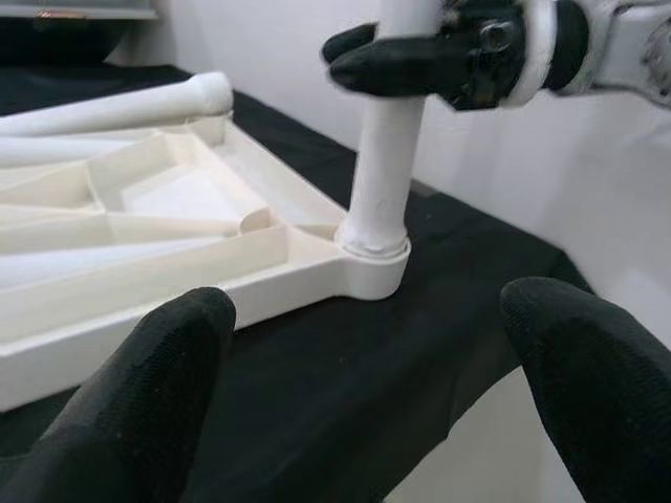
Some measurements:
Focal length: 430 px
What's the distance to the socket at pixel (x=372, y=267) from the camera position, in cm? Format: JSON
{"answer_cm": 31.0}
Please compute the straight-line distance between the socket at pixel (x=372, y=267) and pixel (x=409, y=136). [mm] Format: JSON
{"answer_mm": 96}
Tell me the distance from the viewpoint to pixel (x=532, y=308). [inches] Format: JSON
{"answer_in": 3.6}
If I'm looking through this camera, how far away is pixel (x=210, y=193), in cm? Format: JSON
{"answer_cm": 44.1}
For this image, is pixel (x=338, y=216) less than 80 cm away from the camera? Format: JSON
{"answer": true}
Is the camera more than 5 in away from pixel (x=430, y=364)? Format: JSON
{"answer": true}
